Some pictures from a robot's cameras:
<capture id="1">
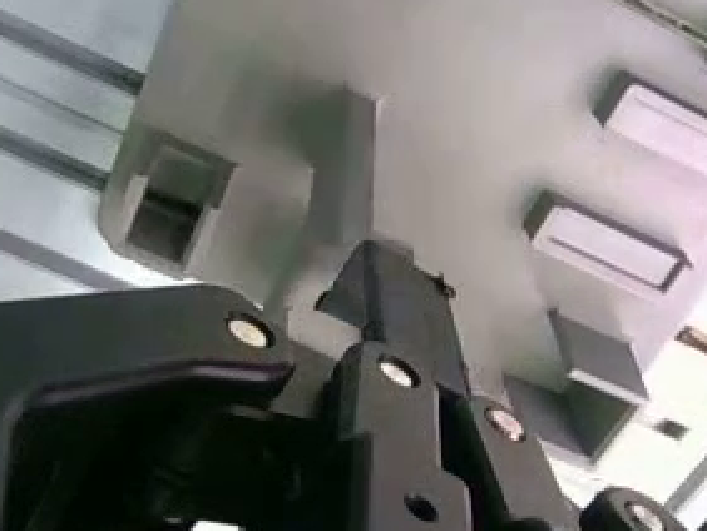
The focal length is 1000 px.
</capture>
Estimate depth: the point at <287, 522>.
Estimated at 0.109 meters.
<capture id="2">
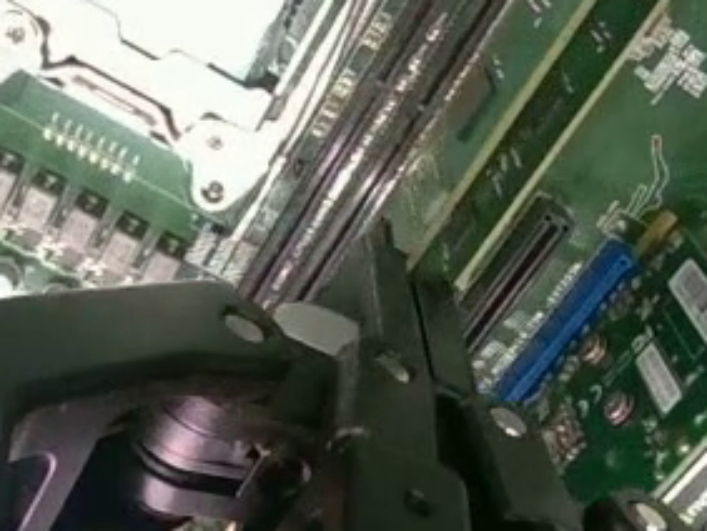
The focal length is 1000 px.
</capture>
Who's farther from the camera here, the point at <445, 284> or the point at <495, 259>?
The point at <495, 259> is the farther one.
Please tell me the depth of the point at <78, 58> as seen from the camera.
Roughly 0.209 meters from the viewpoint.
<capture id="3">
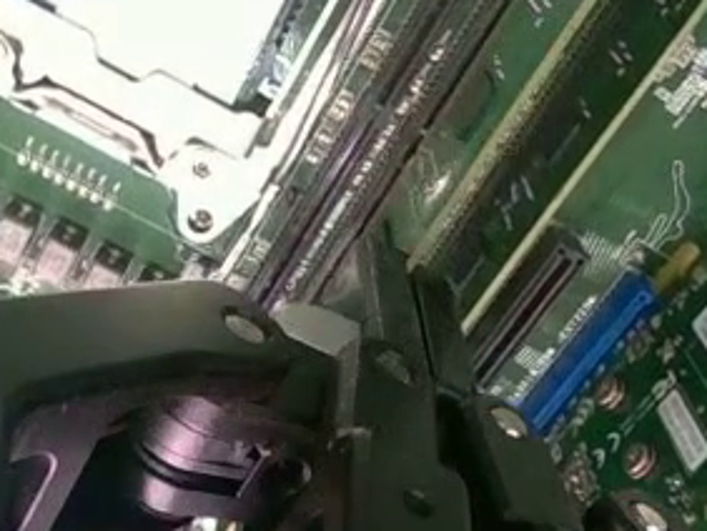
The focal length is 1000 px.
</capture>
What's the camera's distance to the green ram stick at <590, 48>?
Roughly 0.191 meters from the viewpoint.
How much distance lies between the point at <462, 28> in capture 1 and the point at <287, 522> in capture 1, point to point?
0.250 meters
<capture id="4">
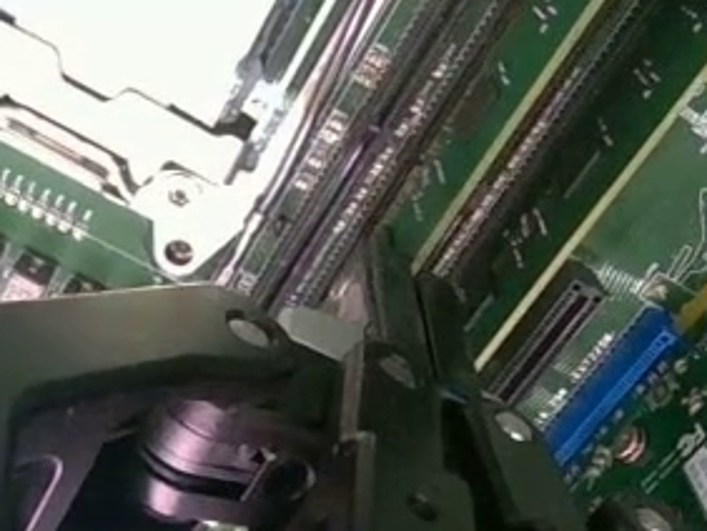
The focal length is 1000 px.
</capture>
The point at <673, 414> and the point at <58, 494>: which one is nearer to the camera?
The nearer one is the point at <58, 494>.
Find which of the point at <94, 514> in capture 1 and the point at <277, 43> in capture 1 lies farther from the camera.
the point at <277, 43> in capture 1
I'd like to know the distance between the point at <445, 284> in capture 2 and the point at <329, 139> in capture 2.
Estimated: 0.066 meters.
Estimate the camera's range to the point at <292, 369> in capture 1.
Maybe 0.117 meters.
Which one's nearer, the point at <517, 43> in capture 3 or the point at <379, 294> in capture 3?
The point at <379, 294> in capture 3, I think.
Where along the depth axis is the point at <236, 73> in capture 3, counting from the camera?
The depth is 0.191 meters.
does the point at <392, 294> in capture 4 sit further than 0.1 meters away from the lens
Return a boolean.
true
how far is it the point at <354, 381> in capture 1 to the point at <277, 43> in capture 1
Close to 0.237 meters.
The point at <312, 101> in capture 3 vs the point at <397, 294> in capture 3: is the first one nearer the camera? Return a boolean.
false
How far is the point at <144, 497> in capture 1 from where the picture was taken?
That's 0.108 meters.
